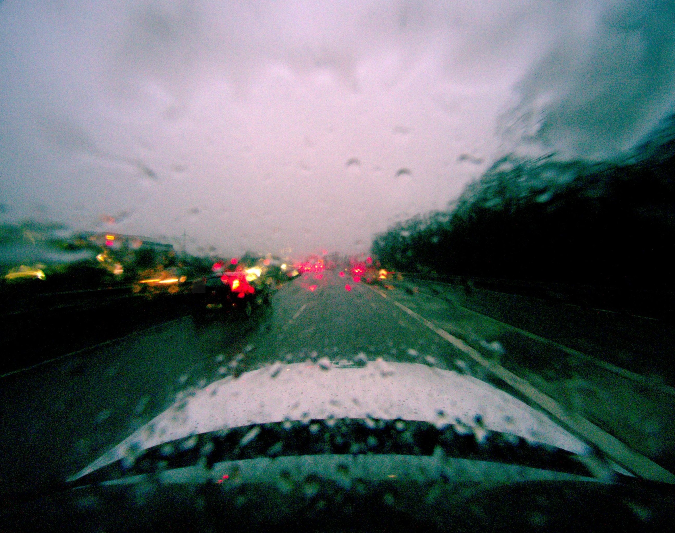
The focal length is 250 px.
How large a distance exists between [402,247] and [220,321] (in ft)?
55.3

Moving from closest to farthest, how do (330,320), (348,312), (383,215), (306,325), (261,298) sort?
(306,325), (330,320), (348,312), (261,298), (383,215)

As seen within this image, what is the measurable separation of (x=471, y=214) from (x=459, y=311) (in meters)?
30.8

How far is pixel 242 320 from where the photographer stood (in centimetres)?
717

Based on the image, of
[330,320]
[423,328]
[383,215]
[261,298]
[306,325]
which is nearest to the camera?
[423,328]

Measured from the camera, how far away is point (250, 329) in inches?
244

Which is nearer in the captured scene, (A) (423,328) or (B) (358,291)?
(A) (423,328)

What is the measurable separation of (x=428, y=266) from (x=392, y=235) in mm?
10512

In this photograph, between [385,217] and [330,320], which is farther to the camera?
[385,217]

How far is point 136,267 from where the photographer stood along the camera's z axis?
24.9 m

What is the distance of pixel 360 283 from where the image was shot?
21.4 metres

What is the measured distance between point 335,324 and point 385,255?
15.2 meters

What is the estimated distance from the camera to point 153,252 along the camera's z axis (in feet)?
90.7

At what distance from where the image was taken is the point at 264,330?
6.14 meters

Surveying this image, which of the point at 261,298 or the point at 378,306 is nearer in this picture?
the point at 261,298

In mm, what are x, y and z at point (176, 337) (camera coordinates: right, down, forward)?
(-3920, 1704, 5974)

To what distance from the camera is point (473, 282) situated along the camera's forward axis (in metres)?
27.4

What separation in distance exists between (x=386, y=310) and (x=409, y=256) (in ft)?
15.7

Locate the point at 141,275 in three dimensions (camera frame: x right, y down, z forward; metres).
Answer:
(-20.04, 1.00, 25.24)

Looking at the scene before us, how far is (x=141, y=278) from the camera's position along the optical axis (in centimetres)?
2501

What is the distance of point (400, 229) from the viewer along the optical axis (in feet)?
68.4

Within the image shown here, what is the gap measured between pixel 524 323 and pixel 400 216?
49.4ft

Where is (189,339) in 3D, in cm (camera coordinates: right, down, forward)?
(-359, 172, 592)
